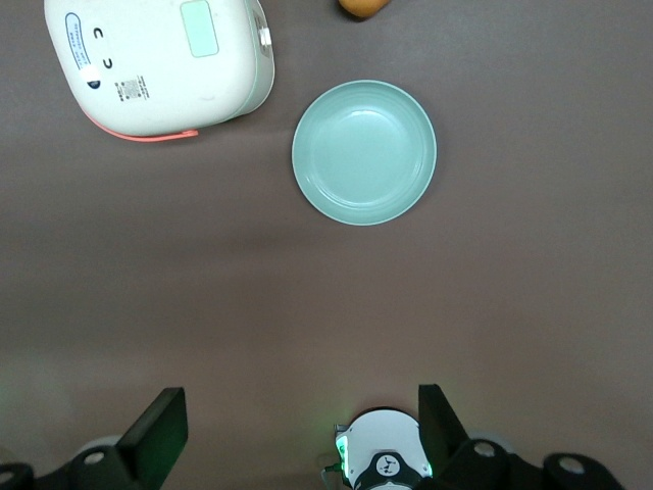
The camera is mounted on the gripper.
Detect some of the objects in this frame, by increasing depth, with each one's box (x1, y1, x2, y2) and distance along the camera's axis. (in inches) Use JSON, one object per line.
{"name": "white rice cooker", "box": [45, 0, 274, 141], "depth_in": 14.3}
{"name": "light teal plate", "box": [292, 80, 437, 226], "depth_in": 21.9}

